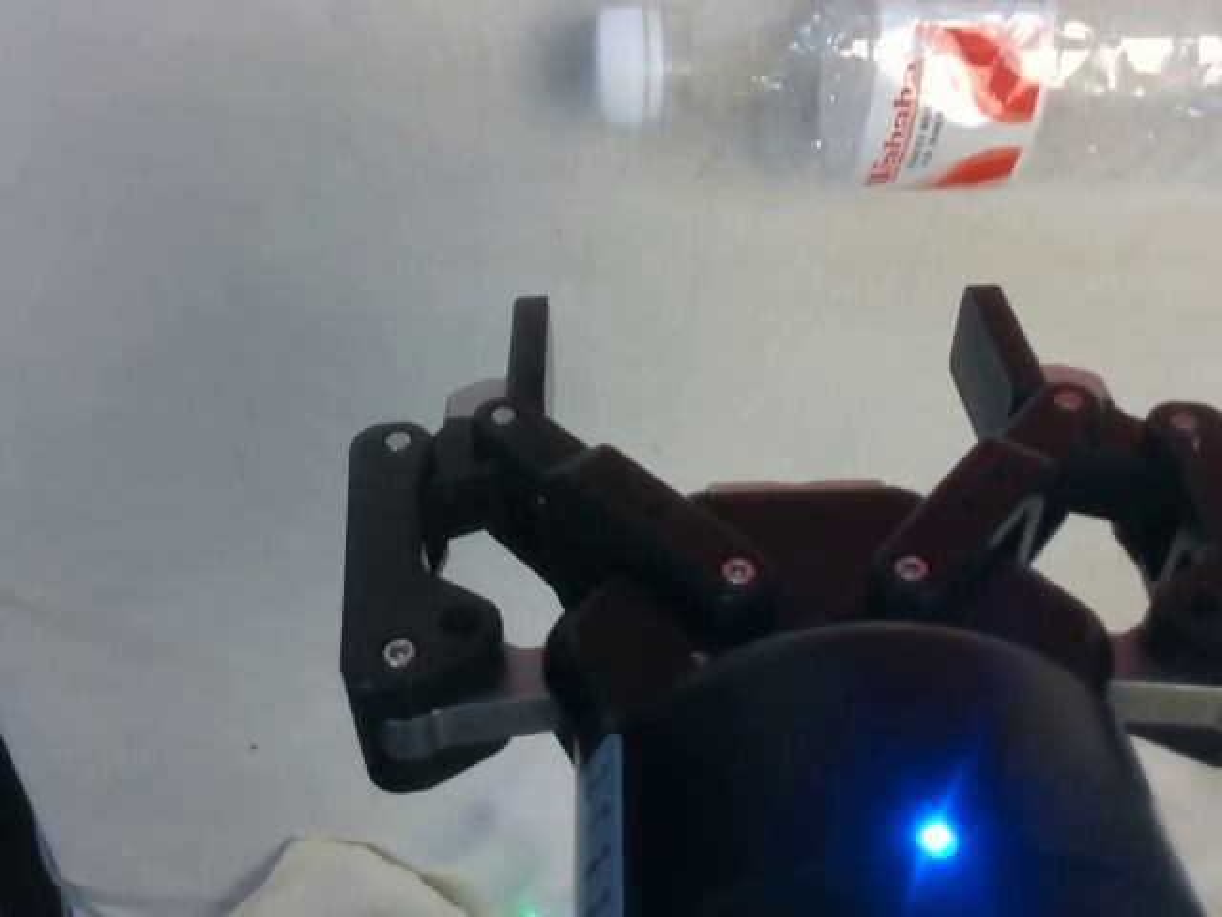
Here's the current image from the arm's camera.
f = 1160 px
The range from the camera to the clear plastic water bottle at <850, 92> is thirty-one centimetres.
